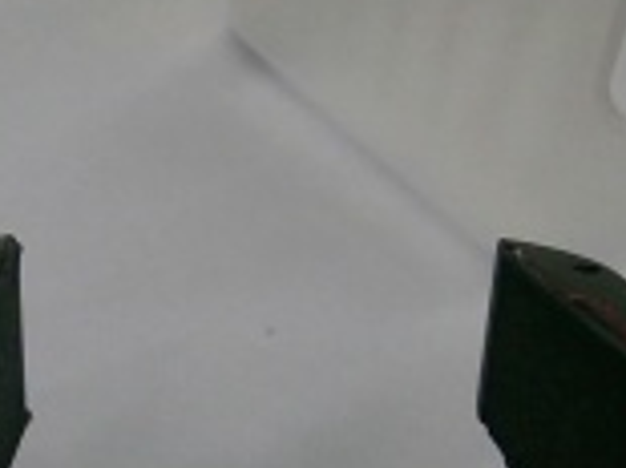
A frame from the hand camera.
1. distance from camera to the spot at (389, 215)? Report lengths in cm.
21.6 centimeters
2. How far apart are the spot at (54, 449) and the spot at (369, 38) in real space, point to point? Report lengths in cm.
11.4 centimeters
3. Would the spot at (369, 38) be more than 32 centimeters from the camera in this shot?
Nope
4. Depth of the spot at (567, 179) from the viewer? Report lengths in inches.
7.1 inches
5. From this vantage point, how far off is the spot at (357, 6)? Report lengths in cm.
20.2 centimeters
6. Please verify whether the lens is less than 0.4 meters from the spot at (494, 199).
Yep
